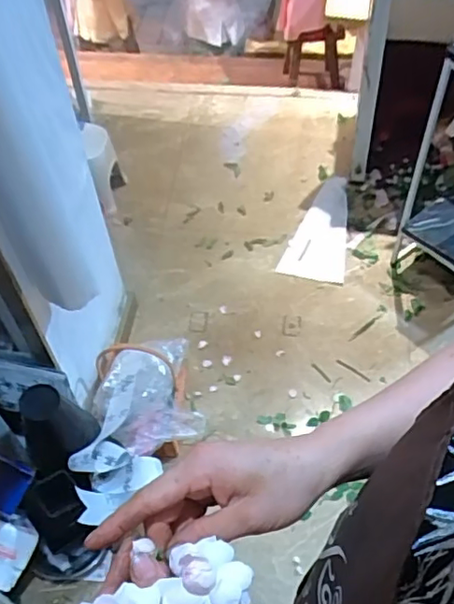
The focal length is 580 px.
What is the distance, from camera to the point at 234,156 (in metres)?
2.27

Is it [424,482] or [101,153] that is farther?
[101,153]

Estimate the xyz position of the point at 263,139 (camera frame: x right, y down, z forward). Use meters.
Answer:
(0.137, -0.529, 2.310)

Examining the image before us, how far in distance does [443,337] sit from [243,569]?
59.65 inches

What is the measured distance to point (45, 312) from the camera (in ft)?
3.92

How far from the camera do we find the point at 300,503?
1.045 ft

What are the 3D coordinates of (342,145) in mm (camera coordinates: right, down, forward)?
(413, -507, 2278)

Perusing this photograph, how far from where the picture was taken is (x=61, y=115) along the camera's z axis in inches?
49.12

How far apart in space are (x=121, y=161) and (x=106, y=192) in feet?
0.51

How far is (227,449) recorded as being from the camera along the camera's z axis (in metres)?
0.32

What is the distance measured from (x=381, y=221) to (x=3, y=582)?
1.54 m

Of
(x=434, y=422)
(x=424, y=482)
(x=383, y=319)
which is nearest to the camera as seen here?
(x=424, y=482)

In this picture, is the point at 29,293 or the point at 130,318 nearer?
the point at 29,293

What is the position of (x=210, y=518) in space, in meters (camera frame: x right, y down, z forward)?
(-0.009, 0.124, 0.314)

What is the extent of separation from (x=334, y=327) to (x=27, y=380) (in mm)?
875

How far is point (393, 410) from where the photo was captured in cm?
37.2

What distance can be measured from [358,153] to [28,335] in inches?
50.11

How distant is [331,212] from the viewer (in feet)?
6.73

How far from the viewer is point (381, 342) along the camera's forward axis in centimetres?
166.8

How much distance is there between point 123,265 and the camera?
6.176ft

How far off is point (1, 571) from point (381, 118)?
1819 millimetres

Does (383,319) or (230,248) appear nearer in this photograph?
(383,319)

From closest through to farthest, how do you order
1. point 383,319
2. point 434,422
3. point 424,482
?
point 424,482 → point 434,422 → point 383,319
